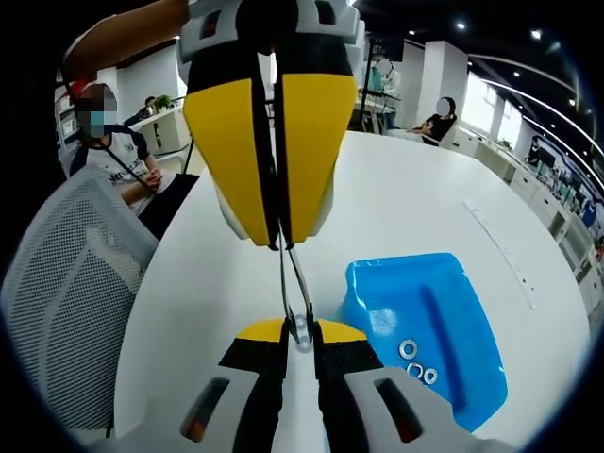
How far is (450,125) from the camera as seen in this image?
5.252ft

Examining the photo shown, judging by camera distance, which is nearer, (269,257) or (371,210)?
(269,257)

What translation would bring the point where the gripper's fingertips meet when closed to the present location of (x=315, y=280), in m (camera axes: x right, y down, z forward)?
(0.008, -0.010, 0.077)

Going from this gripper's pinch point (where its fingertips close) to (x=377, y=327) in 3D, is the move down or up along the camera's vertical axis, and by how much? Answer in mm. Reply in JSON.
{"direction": "down", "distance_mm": 28}

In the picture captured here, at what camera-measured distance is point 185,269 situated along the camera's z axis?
0.201 metres

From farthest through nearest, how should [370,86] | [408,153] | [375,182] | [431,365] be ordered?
[370,86]
[408,153]
[375,182]
[431,365]

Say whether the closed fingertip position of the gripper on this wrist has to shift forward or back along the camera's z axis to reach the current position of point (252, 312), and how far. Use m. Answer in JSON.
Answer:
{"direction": "forward", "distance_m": 0.047}

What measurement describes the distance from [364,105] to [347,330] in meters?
2.243

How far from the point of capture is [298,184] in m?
0.048

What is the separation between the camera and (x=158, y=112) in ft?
7.733

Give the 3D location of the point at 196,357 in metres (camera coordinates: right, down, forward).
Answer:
(-0.094, 0.111, 0.131)

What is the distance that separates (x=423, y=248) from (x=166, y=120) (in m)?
3.684

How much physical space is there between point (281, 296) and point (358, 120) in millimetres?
2310

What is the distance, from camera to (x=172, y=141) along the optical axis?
2601 millimetres

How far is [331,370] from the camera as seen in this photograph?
0.201 feet

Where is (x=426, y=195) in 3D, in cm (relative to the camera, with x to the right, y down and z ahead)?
(25.0, -7.2, 35.1)

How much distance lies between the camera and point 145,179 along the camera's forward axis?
603 mm

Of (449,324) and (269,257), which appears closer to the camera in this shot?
(449,324)

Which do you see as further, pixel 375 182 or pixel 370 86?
pixel 370 86

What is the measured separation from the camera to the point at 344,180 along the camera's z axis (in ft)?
1.206

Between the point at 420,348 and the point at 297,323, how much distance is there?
0.395ft

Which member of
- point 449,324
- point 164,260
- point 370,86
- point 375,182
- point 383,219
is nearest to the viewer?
point 449,324

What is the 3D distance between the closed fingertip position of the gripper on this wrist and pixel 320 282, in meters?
0.077

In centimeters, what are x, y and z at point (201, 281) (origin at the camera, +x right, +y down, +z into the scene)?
(-11.1, 5.5, 19.2)

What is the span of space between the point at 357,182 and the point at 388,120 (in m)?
2.322

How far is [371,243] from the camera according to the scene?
9.72 inches

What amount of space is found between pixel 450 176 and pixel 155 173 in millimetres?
1066
